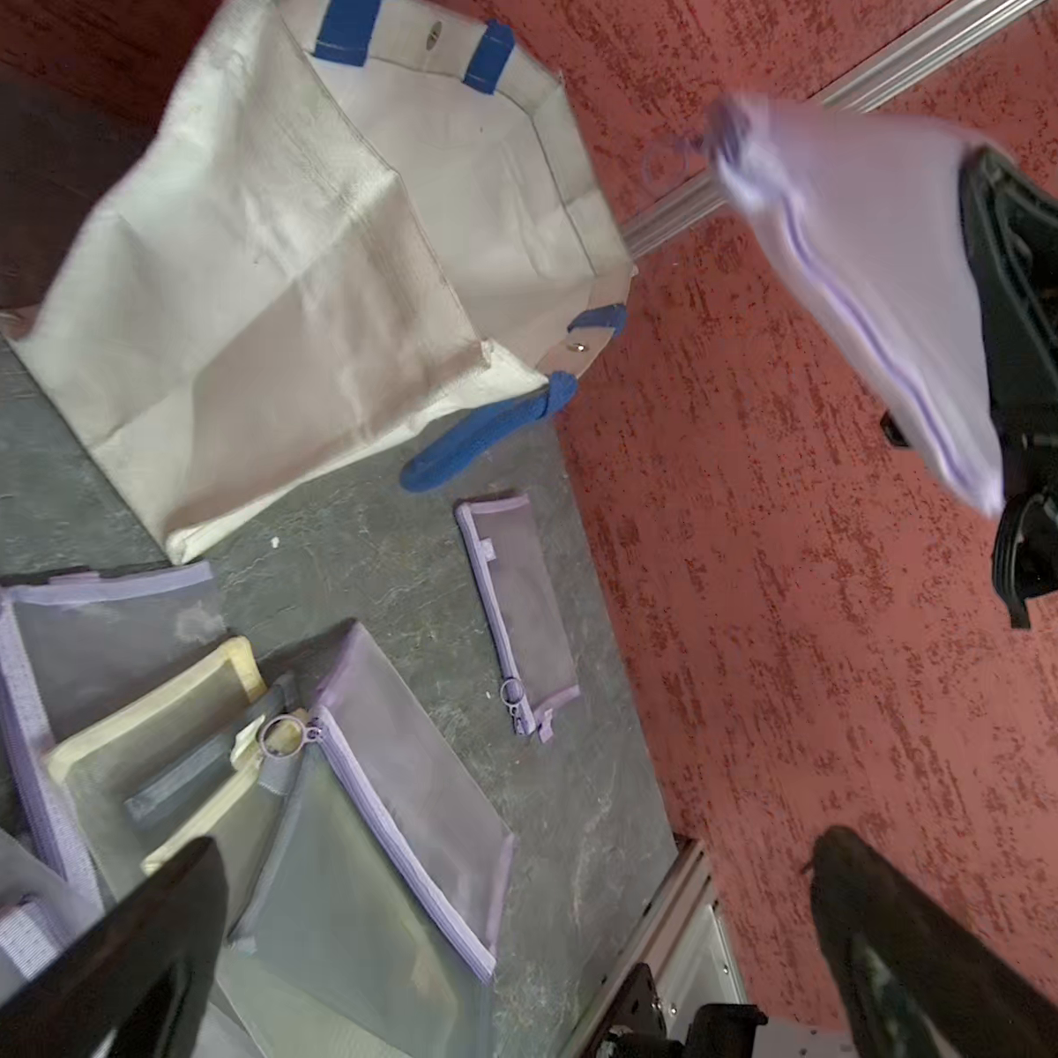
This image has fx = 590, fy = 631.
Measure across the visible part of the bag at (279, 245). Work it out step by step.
Actual span ≈ 38.4 cm
Edges: (27, 366), (569, 107)
Span in pixels = √((569 - 27)² + (366 - 107)²) = 601 px
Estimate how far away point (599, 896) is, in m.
0.590
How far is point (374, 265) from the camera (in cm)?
24.5
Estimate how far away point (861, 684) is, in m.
0.674
